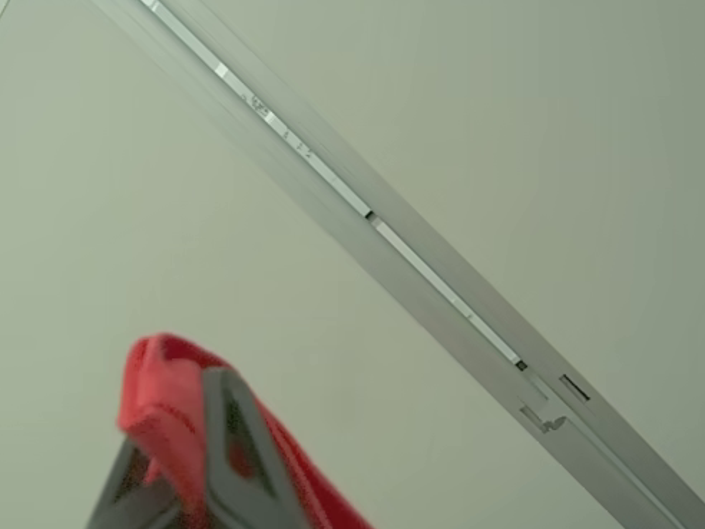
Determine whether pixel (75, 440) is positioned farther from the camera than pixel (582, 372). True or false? True
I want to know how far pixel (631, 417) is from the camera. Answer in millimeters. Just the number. 758
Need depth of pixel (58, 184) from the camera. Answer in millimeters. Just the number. 844
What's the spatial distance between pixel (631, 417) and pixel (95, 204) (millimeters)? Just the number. 627
